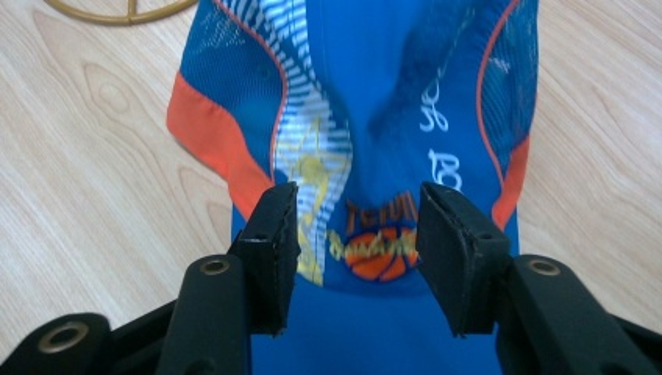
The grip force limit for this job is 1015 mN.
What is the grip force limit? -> The grip force limit is 1015 mN.
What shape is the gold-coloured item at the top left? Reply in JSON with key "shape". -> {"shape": "curved"}
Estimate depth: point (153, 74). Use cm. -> 21.6 centimeters
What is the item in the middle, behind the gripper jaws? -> A blue fabric item with mesh sides
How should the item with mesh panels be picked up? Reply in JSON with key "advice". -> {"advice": "Pinch a fold of the solid cloth gently and avoid snagging the mesh."}
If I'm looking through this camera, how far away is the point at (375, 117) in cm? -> 10.7 centimeters
